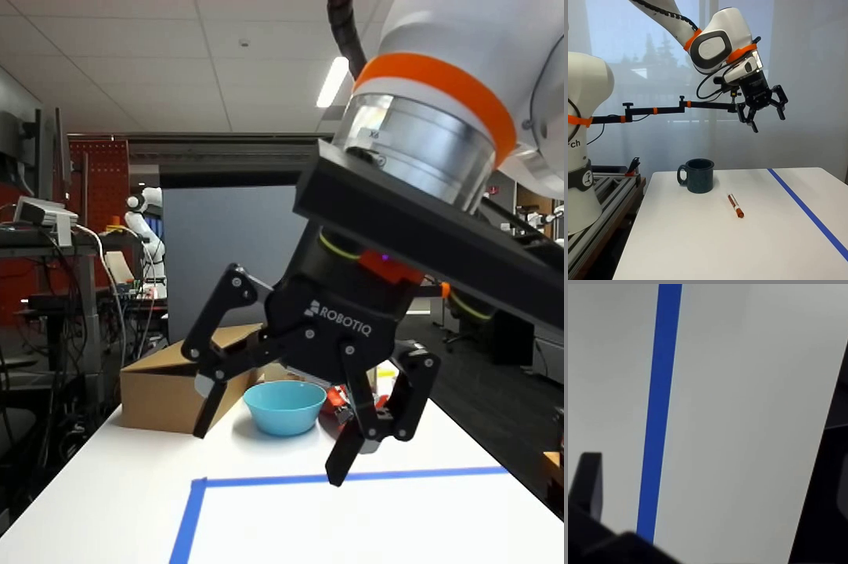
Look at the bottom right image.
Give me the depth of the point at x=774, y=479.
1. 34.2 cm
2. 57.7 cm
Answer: 2.
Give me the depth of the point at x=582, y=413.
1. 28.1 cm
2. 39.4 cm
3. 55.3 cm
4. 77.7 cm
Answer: 2.
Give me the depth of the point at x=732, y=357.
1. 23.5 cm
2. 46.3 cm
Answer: 2.
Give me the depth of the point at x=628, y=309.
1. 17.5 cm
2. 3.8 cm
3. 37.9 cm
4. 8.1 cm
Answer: 3.
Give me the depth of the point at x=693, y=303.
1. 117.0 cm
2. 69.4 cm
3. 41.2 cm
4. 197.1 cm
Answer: 3.
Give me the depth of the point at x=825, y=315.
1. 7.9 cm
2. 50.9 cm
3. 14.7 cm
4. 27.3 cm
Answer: 2.
